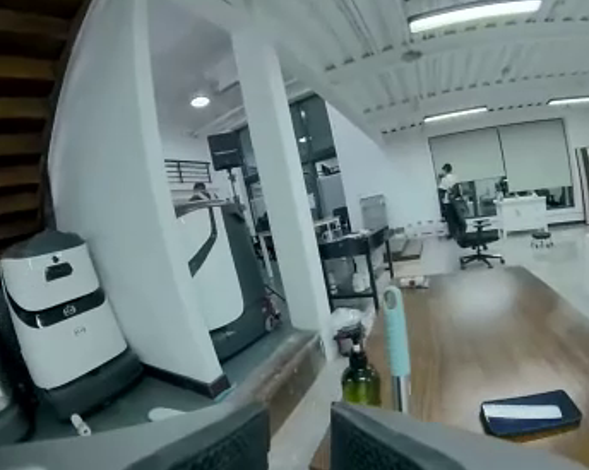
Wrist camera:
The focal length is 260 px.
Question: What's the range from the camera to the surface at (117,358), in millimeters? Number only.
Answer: 1323

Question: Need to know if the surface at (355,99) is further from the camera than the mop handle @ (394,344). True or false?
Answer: true

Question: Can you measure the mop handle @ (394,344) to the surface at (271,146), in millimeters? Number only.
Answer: 1681

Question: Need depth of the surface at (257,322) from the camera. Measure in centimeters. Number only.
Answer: 177.4

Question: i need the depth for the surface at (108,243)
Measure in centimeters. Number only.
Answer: 139.5

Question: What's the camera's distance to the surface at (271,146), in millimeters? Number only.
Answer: 1740

